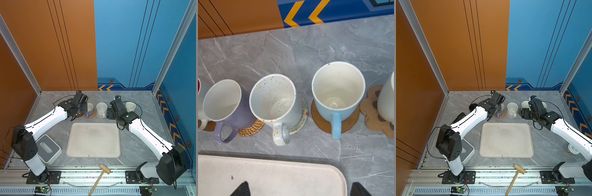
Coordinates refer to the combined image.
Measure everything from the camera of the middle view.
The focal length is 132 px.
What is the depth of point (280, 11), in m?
0.418
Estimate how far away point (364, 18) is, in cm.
40.8
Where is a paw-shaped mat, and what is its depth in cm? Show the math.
Pixel: (371, 109)
Opposite edges: (368, 90), (385, 135)
Span in pixels = sqrt((385 - 368)^2 + (135 - 90)^2) = 48 px
Actual span ≈ 10.2 cm
Distance from the camera = focal length * actual span / span in pixels = 132 * 10.2 / 48 = 28.0 cm
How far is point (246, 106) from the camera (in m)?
0.279
